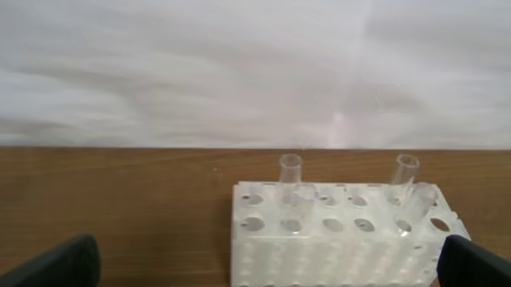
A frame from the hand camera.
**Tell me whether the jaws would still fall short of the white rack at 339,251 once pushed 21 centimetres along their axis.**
no

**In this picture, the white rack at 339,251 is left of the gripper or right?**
Right, I think.

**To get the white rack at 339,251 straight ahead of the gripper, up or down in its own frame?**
Move the gripper down.

